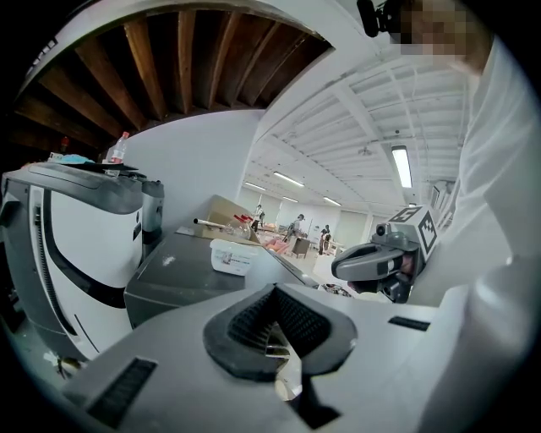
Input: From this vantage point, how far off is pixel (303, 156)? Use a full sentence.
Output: Pixel (303, 156) has a depth from the camera of 2.80 metres.
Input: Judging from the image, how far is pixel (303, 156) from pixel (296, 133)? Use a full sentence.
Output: The real-world distance between pixel (303, 156) and pixel (296, 133) is approximately 0.80 metres.
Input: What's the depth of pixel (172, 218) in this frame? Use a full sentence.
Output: The depth of pixel (172, 218) is 1.27 metres.
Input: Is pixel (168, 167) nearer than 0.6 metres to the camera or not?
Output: no
